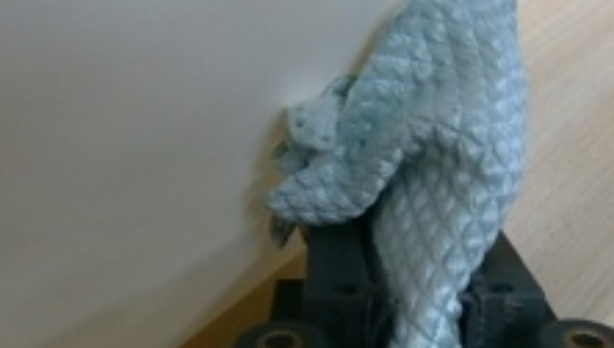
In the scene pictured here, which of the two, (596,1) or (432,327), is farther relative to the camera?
(596,1)

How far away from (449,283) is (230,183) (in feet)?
0.113

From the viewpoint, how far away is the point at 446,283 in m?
0.079

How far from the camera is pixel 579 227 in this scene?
0.138m

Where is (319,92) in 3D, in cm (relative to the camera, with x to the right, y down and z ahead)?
(0.2, -1.2, 9.0)

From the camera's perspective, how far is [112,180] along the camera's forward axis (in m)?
0.074

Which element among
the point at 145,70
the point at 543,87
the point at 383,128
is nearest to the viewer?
the point at 145,70

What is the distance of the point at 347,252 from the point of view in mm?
86

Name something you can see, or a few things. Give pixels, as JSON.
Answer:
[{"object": "pale blue-grey rope", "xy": [427, 216]}]

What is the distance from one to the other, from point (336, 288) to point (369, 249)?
13 mm

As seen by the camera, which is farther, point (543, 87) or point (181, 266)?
point (543, 87)

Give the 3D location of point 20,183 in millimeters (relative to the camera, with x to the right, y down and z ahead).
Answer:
(-30, 1, 66)

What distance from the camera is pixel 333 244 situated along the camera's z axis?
0.291ft

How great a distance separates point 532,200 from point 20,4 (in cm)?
12.1

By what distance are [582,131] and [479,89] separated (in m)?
0.084

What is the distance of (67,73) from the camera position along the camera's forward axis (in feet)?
0.200

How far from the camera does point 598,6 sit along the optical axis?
17.9 centimetres

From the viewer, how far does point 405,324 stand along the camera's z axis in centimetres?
7.8
